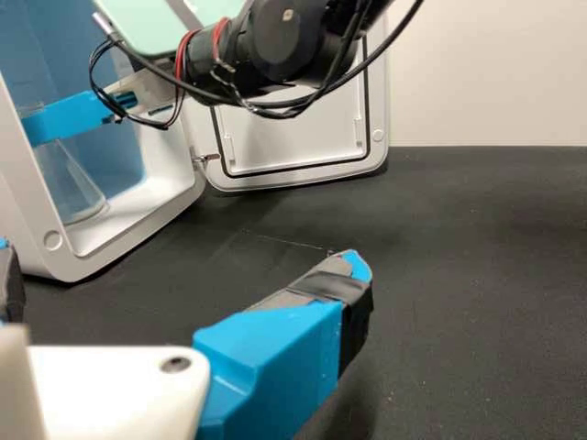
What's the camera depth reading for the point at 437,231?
43.5 cm
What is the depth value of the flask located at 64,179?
52.3 cm
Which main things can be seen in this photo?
There is an open white box with a clear flask inside, a black robot arm with cables, and a blue gripper finger over a black surface.
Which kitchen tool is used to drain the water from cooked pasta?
A colander
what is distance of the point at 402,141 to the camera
72.2 cm
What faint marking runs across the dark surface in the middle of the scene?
A thin, pale line
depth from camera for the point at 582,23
56.6 cm
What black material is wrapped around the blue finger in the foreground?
Tape
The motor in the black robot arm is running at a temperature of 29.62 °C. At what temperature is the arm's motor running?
The arm's motor is running at 29.62 °C.
